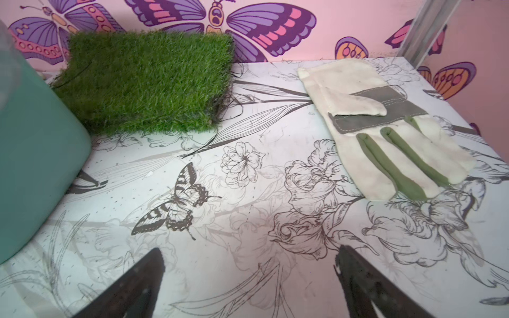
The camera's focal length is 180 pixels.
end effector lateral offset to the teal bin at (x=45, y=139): 0.216 metres to the left
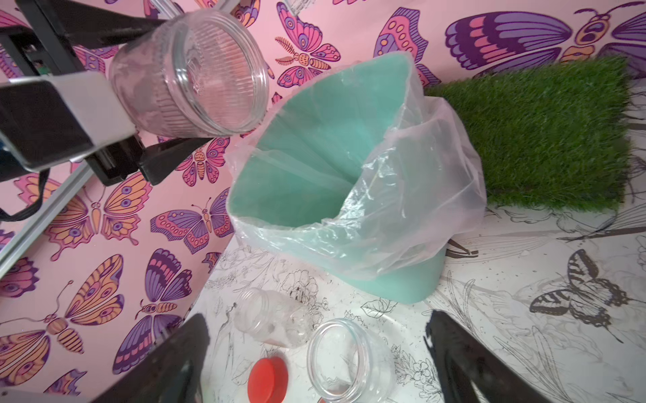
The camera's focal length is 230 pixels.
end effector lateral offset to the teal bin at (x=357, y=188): 0.026 metres to the right
